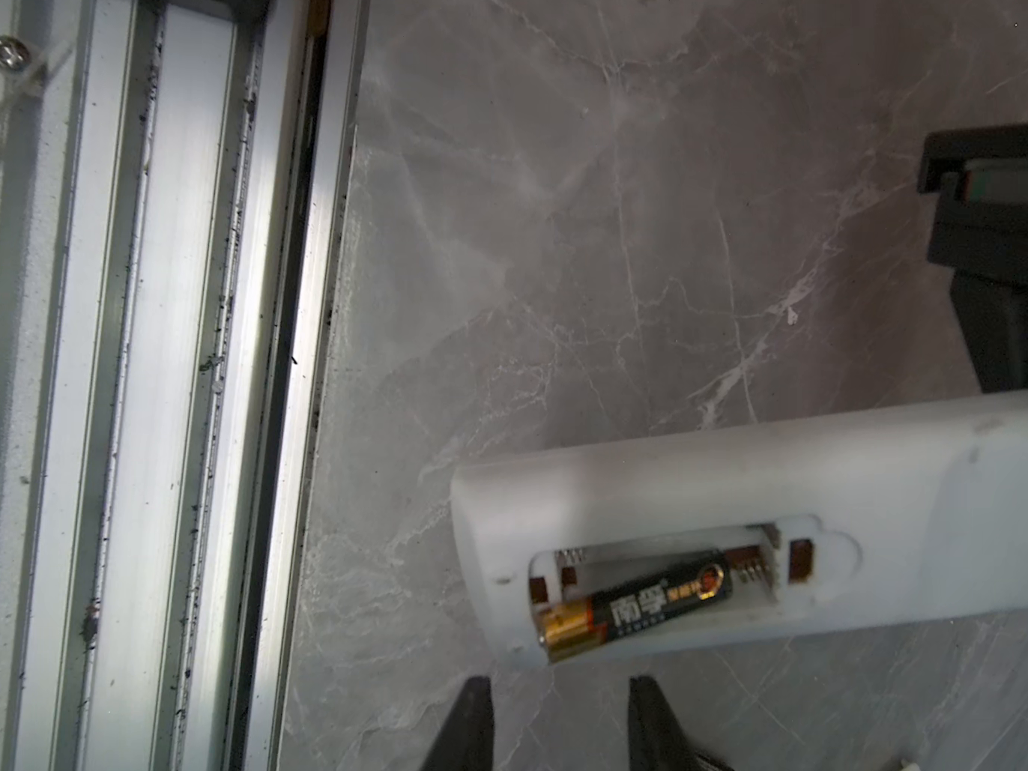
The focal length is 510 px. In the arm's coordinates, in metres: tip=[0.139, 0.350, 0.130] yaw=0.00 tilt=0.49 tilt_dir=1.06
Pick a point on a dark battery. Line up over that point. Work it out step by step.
Dark battery: at (654, 599)
Spot straight below the gripper: (547, 666)
Error right in the image ≈ 0.023 m
Error up in the image ≈ 0.013 m
Image right, in the arm's axes = (cos(yaw), sin(yaw)) = (cos(0.00), sin(0.00)) = (1.000, 0.000)
Image up, in the arm's axes = (-sin(yaw), cos(yaw)) = (0.000, 1.000)
Move = error right × image right + error up × image up = 0.023 × (1.000, 0.000) + 0.013 × (0.000, 1.000) = (0.023, 0.013) m
Goal = tip + move = (0.139, 0.350) + (0.023, 0.013) = (0.162, 0.363) m
Distance to move = √(0.023² + 0.013²) = 0.026 m
Lined up before the move (within 0.02 m)? 0.026 ≥ 0.02, so no
